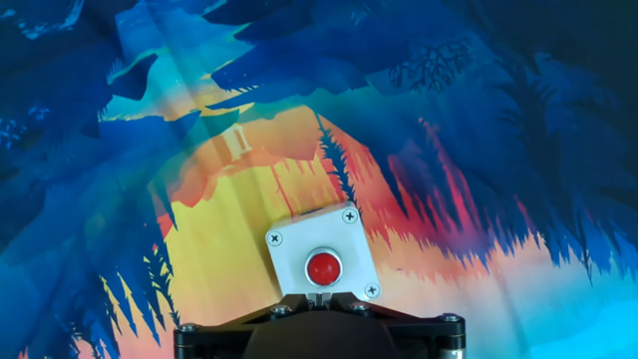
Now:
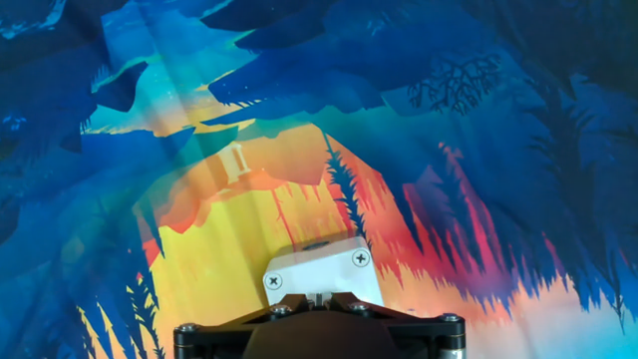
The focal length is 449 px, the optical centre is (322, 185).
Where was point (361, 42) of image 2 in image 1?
[346, 31]
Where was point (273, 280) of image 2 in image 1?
[274, 238]
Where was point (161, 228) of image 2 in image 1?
[174, 204]
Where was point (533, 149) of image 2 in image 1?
[503, 120]
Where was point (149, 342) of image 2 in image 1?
[165, 307]
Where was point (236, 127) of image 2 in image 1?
[237, 110]
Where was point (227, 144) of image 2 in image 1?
[230, 125]
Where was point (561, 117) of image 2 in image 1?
[527, 91]
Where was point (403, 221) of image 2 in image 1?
[389, 190]
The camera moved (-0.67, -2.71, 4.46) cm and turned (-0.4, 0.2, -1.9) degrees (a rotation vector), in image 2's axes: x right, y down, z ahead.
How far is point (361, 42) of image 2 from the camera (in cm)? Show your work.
Match in image 1: (346, 31)
Lens distortion: small
Corrected for the turn = (346, 31) rotated by (0.4, -0.2, 1.9) degrees = (350, 28)
Disparity in y = 28 − 42 = -14 px
Pixels from centre = 28 − 185 = -157 px
Depth = (focal length × move down − pixels from centre × move ahead) ÷ disparity = (449 × (-2.71) − (-157) × 4.46) ÷ (-14) = (-1216.79 − (-700.22)) ÷ (-14) = -516.57 ÷ (-14) = 36.9 cm
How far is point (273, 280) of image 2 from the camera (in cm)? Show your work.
Match in image 1: (274, 238)
Lens distortion: small
Corrected for the turn = (274, 238) rotated by (0.4, -0.2, 1.9) degrees = (271, 233)
Disparity in y = 233 − 280 = -47 px
Pixels from centre = 233 − 185 = 48 px
Depth = (focal length × move down − pixels from centre × move ahead) ÷ disparity = (449 × (-2.71) − 48 × 4.46) ÷ (-47) = (-1216.79 − 214.08) ÷ (-47) = -1430.87 ÷ (-47) = 30.4 cm
